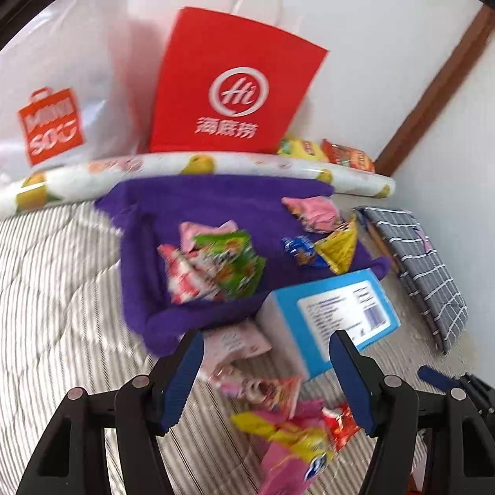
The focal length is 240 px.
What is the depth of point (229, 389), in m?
0.19
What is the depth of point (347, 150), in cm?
55.3
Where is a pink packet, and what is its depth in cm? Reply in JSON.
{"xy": [228, 343], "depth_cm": 20.8}
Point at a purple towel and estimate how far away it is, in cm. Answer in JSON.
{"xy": [149, 209], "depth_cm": 27.8}
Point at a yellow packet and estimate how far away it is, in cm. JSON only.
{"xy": [336, 248], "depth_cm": 33.0}
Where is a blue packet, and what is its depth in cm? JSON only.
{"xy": [300, 246], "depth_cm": 33.2}
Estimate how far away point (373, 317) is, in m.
0.25
